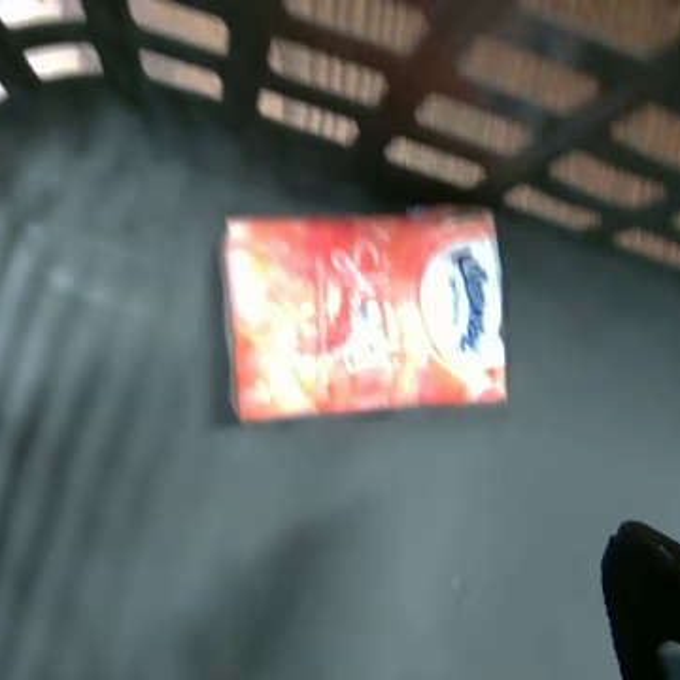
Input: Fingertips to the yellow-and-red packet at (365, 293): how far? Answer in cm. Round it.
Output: 8 centimeters
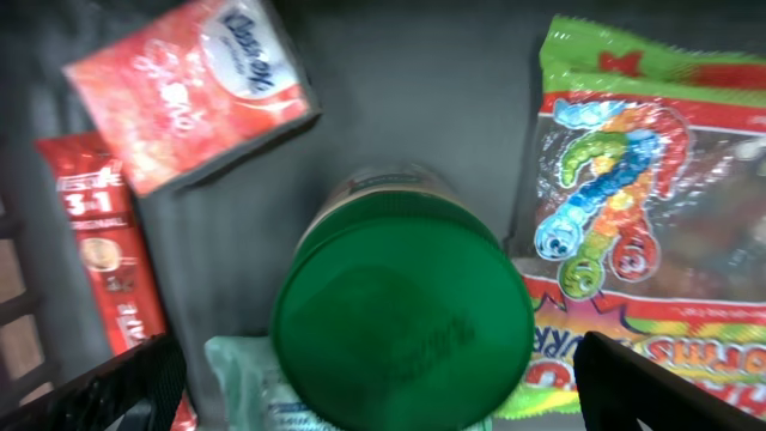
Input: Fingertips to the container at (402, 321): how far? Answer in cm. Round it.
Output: 1 centimeter
